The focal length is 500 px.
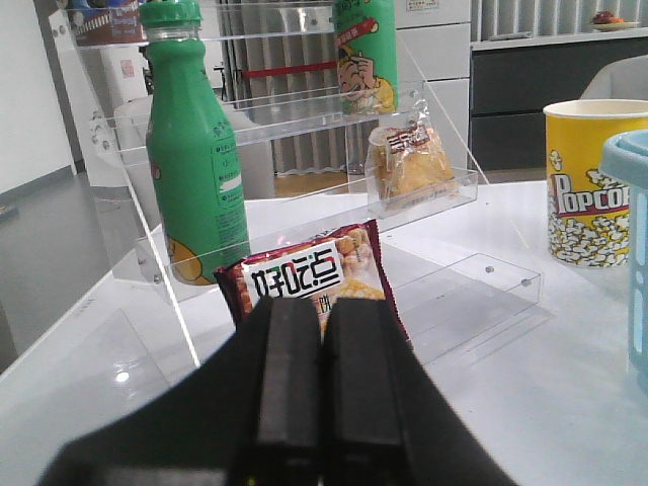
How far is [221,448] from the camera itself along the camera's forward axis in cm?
6.4

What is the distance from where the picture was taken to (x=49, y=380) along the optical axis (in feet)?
1.529

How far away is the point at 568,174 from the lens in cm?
55.4

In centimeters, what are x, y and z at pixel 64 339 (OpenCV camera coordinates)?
(-27.7, 12.7, 53.3)

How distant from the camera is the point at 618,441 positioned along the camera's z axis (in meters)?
0.340

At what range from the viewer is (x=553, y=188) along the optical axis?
0.582 m

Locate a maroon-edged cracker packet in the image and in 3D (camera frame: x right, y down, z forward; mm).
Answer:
(312, 278), at (-10, 45, 379)

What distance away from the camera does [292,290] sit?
0.370m

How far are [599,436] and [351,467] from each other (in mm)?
352

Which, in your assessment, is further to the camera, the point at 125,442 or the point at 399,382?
the point at 399,382

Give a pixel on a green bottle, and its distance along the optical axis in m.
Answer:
[195, 152], 0.359 m

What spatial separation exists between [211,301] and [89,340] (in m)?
0.132

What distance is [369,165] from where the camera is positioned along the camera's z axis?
530mm

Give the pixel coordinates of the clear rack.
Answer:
(253, 111)

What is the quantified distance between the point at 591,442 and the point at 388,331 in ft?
1.053

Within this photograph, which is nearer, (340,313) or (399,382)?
(399,382)

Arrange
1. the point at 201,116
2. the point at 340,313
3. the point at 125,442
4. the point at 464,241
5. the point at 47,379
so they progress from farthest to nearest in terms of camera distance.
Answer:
1. the point at 464,241
2. the point at 47,379
3. the point at 201,116
4. the point at 340,313
5. the point at 125,442

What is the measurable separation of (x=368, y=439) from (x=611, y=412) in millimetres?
376

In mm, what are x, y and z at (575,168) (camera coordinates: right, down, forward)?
(274, -57, 546)

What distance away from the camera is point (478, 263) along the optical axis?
61.9cm
